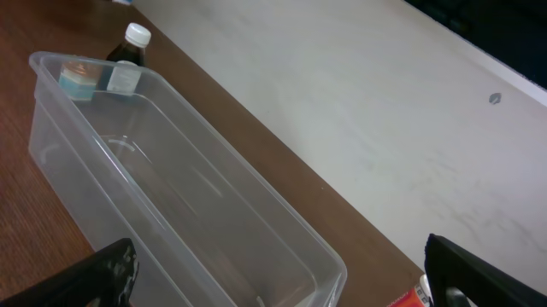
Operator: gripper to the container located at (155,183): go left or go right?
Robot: Left
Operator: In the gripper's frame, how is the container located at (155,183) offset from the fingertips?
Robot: 14.2 centimetres left, 10.3 centimetres down, 21.6 centimetres forward
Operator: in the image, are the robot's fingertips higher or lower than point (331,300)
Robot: Higher
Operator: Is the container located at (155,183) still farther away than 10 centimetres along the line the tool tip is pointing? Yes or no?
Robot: Yes
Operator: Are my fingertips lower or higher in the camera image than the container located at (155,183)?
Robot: Lower
